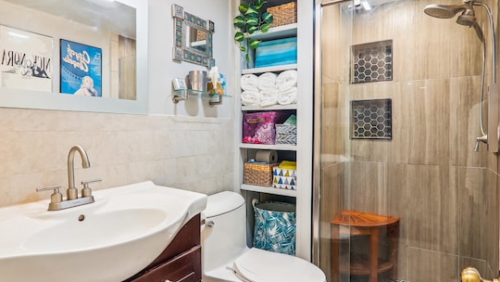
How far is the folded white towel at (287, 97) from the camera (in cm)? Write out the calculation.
Edges: (277, 96), (296, 96)
Actual size: about 13.4 cm
Size in pixels = 296 - 277 = 19 px
Focal length: about 290 px
Depth = focal length * actual size / size in pixels = 290 * 13.4 / 19 = 204.5 cm
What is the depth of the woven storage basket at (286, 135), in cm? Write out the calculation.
Edges: (275, 134), (296, 134)
Actual size: about 14.9 cm
Size in pixels = 296 - 275 = 21 px
Depth = focal length * actual size / size in pixels = 290 * 14.9 / 21 = 205.8 cm
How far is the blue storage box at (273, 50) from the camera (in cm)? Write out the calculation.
Edges: (254, 54), (296, 49)
Actual size: about 30.6 cm
Size in pixels = sqrt((296 - 254)^2 + (54 - 49)^2) = 42 px
Depth = focal length * actual size / size in pixels = 290 * 30.6 / 42 = 211.3 cm
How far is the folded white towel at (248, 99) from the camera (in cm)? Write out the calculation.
Edges: (240, 98), (259, 98)
Actual size: about 13.7 cm
Size in pixels = 259 - 240 = 19 px
Depth = focal length * actual size / size in pixels = 290 * 13.7 / 19 = 209.1 cm
